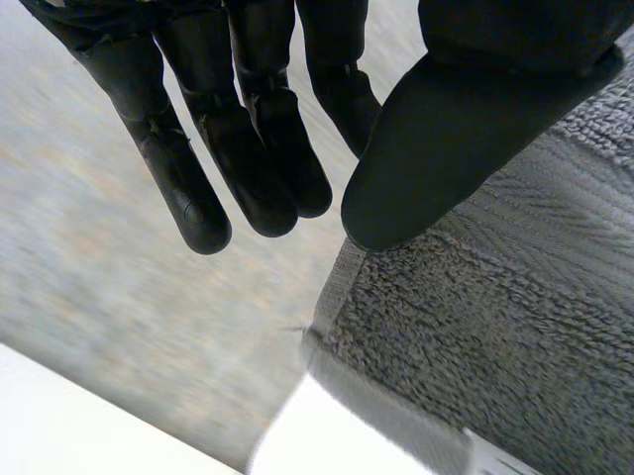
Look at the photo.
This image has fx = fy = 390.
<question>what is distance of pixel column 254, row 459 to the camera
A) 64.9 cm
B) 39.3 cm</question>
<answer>A</answer>
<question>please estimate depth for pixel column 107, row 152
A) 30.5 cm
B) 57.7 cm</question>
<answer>B</answer>
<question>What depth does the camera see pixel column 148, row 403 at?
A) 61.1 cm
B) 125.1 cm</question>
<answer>A</answer>
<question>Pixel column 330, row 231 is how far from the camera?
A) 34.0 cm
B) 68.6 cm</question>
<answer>B</answer>
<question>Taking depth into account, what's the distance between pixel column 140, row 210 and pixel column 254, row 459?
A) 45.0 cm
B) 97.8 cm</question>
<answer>A</answer>
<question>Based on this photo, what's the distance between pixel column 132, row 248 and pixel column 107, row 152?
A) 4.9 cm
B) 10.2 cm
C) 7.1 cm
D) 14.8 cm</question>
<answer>D</answer>
